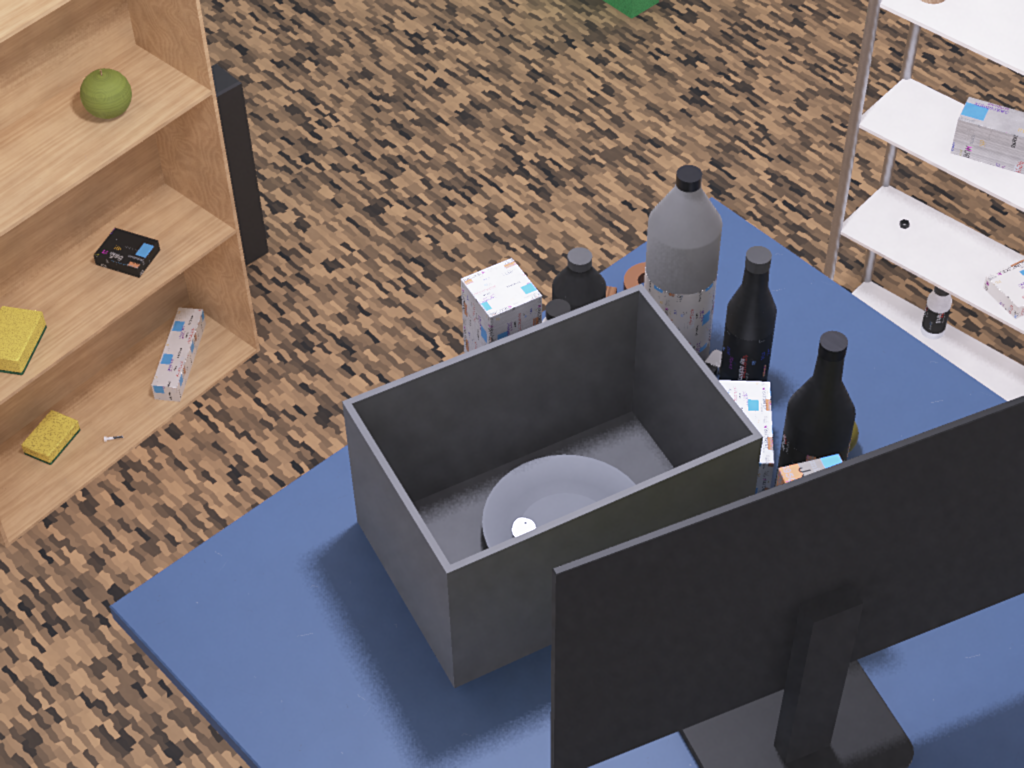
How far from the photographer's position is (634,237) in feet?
11.80

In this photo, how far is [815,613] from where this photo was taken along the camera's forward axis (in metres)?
1.75

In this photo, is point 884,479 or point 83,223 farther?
point 83,223

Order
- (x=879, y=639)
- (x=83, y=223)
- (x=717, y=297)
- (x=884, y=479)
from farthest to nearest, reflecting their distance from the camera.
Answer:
1. (x=83, y=223)
2. (x=717, y=297)
3. (x=879, y=639)
4. (x=884, y=479)

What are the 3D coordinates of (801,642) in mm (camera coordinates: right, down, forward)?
(283, 253, 1785)

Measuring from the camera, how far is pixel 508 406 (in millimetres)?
2145

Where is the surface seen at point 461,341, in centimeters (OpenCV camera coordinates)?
(-9.5, -8.0, 342.1)

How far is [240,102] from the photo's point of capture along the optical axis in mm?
3281

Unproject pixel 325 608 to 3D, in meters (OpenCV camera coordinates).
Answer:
(-0.214, 0.257, 2.092)

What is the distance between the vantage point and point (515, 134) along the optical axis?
380.1 centimetres

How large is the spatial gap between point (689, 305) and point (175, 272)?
3.912ft

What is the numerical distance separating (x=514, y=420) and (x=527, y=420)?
2.0 centimetres

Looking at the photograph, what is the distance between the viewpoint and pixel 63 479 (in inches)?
126.28

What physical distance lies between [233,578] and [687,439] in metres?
0.55

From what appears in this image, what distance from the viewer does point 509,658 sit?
2032mm

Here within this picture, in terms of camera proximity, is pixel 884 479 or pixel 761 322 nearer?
pixel 884 479

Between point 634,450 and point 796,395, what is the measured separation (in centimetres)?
27.6

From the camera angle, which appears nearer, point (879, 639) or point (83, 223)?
point (879, 639)

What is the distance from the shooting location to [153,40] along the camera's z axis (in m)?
2.97

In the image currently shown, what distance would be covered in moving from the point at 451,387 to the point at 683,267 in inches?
12.60

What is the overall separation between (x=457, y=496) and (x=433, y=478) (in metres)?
0.04

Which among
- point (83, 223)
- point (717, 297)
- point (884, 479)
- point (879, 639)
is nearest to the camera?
point (884, 479)

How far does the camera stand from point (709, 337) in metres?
2.29
